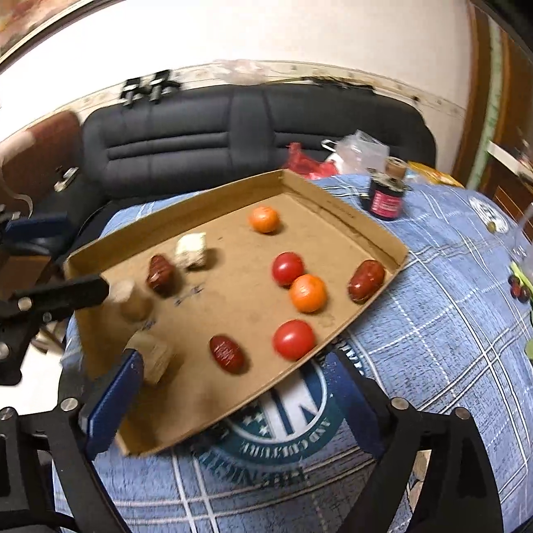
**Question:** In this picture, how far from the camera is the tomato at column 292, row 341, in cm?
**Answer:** 17 cm

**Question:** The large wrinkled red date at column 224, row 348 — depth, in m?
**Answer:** 0.18 m

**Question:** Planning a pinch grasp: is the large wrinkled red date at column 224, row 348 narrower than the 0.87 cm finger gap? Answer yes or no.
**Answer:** no

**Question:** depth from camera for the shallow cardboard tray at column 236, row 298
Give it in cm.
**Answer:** 23 cm

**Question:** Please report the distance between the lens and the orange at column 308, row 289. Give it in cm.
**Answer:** 20 cm

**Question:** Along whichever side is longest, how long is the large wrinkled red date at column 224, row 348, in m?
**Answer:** 0.03 m

